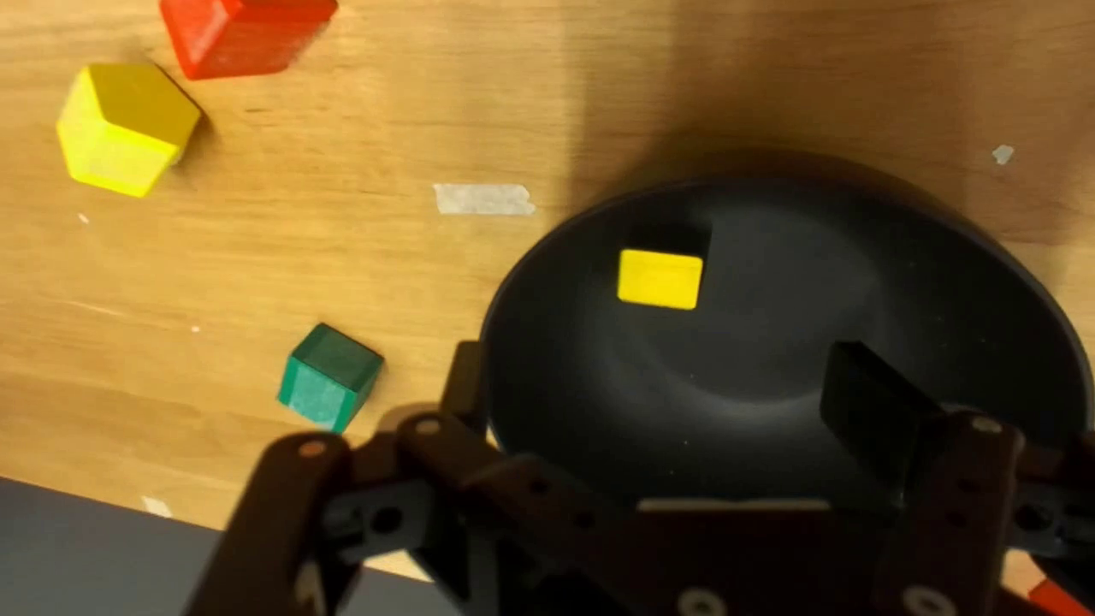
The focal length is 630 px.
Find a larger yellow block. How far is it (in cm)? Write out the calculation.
Location: (127, 122)
Edges: (94, 184), (154, 65)
Size in the image = sqrt((154 - 94)^2 + (184 - 65)^2) = 133 px
Real size: about 5.3 cm
Depth = focal length * real size / size in the image = 630 * 5.3 / 133 = 25.1 cm
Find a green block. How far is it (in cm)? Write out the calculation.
Location: (332, 369)
Edges: (305, 416), (351, 339)
Size in the image = sqrt((351 - 305)^2 + (416 - 339)^2) = 90 px
Real size: about 4.6 cm
Depth = focal length * real size / size in the image = 630 * 4.6 / 90 = 32.2 cm
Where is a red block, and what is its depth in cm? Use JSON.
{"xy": [237, 37], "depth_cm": 19.8}
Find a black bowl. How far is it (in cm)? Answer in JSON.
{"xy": [655, 396], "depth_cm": 27.3}
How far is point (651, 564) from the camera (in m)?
0.073
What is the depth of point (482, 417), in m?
0.137
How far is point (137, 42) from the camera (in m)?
0.250
